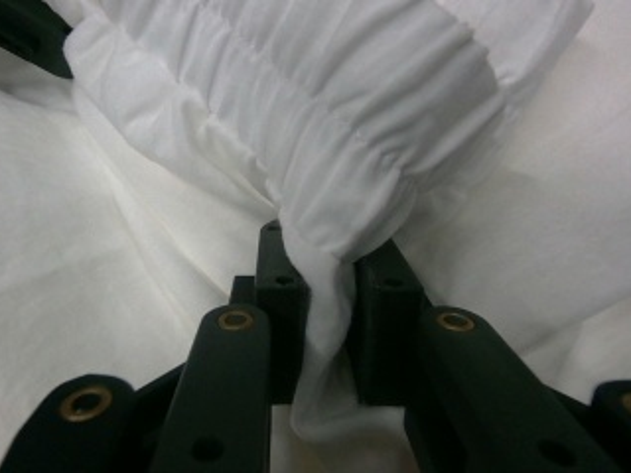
**what depth is the surface at [75, 288] at
A rough figure will do.**
0.14 meters

**Tell me the distance between the camera and the surface at [320, 312]. A rough figure will do.**
0.08 meters

**Need depth of the surface at [249, 111] from the camera. A rough figure will do.**
0.10 meters

**What distance is the surface at [190, 113] from the camera at? A rough figure will do.**
0.11 meters

**What's the camera depth reading for the surface at [210, 334]? A rough figure will do.**
0.07 meters

**Find the depth of the surface at [176, 245]. A rough figure will do.**
0.14 meters

**How far back from the lens is the surface at [204, 117]? A rough figure will do.**
0.11 meters

